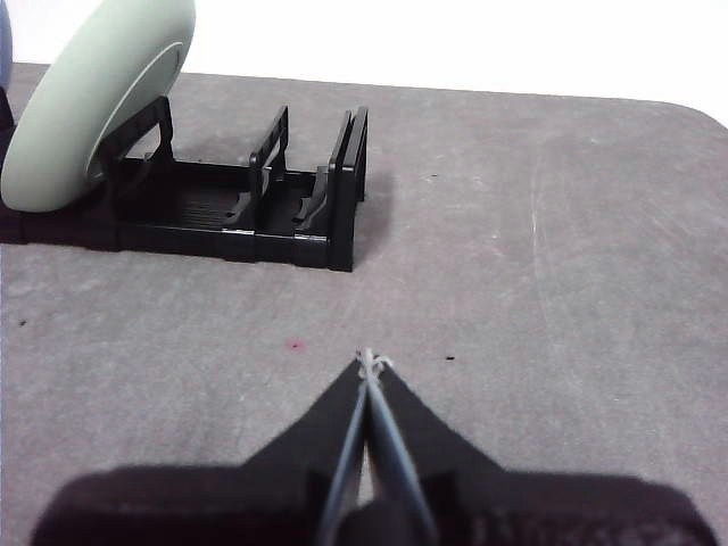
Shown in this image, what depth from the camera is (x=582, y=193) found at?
47.5cm

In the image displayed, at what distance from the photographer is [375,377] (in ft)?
0.382

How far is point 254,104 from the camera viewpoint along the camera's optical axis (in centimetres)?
63.0

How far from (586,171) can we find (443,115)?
0.644ft

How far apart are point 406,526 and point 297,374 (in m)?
0.201

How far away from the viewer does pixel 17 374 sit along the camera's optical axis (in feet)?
0.876

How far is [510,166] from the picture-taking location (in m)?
0.517

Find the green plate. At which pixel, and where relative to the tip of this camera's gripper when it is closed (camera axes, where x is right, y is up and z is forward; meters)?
(97, 97), offset (-0.153, 0.123, 0.153)

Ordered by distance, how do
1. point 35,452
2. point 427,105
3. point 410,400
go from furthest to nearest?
1. point 427,105
2. point 35,452
3. point 410,400

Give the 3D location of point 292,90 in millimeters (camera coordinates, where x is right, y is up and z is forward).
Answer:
(-107, 241, 685)

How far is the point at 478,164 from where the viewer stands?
0.519 m

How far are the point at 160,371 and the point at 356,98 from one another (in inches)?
19.50

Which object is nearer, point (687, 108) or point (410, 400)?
point (410, 400)

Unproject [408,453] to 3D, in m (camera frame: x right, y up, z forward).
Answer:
(0.006, -0.030, 0.084)

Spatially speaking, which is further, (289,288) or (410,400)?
(289,288)

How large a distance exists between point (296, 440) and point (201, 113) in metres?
0.580

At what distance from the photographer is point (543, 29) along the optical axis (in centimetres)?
68.2

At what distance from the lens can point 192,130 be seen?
1.821 feet
